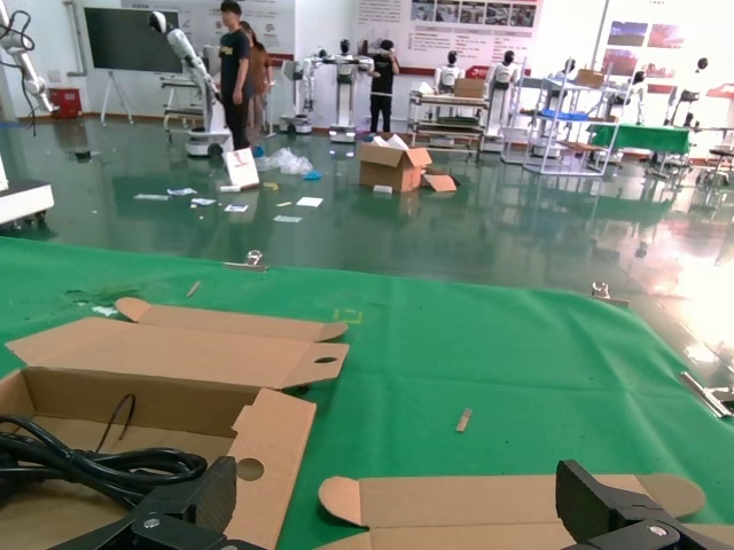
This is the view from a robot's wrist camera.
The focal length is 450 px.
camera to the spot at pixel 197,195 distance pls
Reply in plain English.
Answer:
Roughly 11.7 feet.
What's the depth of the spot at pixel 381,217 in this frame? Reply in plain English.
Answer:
The camera is 11.2 feet from the spot at pixel 381,217.
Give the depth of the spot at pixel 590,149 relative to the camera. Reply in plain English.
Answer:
Depth: 15.3 feet.
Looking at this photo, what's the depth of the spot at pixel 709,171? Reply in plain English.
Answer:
Approximately 16.8 feet.
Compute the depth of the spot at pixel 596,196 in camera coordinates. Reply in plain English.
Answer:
About 13.6 feet from the camera.
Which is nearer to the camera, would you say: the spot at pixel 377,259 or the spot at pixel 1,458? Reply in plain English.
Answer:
the spot at pixel 1,458
